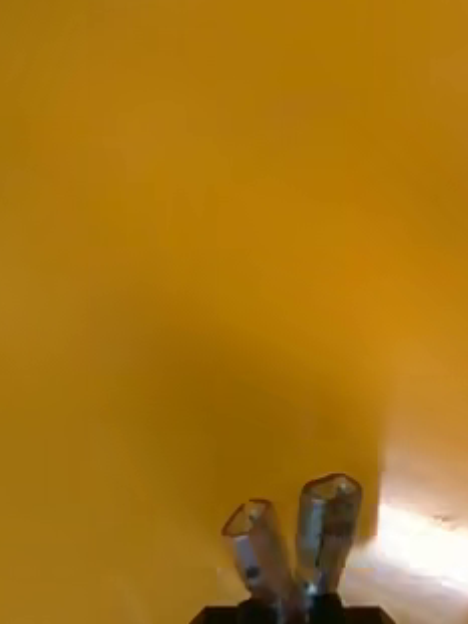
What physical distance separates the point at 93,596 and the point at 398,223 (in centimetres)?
7.6

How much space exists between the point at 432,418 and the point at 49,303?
5.2 centimetres

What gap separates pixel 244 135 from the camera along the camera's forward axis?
89 mm

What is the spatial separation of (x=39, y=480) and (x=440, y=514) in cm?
5.7

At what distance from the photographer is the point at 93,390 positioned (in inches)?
4.26

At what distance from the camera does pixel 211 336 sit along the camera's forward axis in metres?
0.102

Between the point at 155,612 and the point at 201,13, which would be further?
the point at 155,612

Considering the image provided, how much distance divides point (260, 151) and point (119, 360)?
34mm

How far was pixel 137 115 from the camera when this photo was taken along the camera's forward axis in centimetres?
8.9

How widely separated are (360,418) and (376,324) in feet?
0.048

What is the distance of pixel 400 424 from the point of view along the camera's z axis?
0.105 m

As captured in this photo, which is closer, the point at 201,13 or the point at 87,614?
the point at 201,13

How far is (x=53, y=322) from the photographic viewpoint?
10.4 cm

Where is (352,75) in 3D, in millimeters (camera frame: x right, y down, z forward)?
(13, -26, 84)

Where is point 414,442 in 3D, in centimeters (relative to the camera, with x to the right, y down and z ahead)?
(2.4, 1.7, 10.7)

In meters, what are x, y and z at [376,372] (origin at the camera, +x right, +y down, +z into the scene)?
(0.018, 0.008, 0.102)

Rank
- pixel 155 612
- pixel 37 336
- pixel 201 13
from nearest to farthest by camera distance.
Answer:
1. pixel 201 13
2. pixel 37 336
3. pixel 155 612

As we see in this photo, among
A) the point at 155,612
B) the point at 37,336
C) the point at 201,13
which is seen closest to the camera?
the point at 201,13

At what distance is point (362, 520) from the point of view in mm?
114

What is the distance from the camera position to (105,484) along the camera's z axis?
11.6 cm

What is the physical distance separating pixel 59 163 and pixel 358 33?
0.037 meters

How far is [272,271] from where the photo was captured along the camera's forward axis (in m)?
0.097

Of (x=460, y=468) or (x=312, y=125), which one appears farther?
(x=460, y=468)
